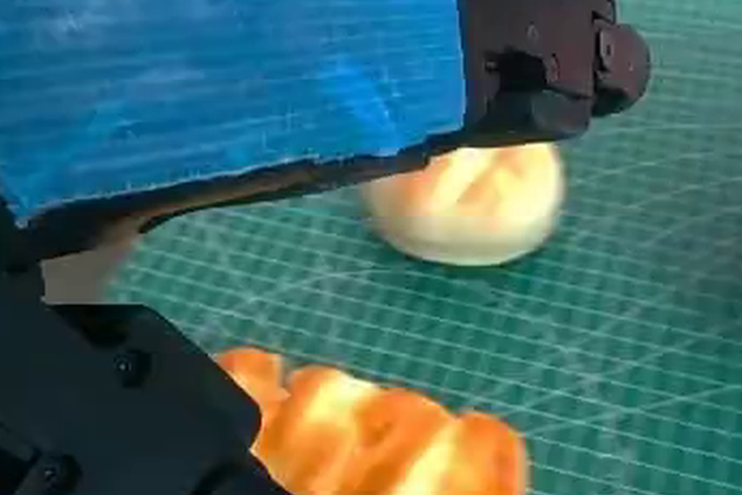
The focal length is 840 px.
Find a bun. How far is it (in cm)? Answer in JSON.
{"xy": [462, 204], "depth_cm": 30.5}
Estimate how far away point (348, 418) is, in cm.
25.4
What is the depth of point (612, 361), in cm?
30.3
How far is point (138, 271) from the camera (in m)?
0.338
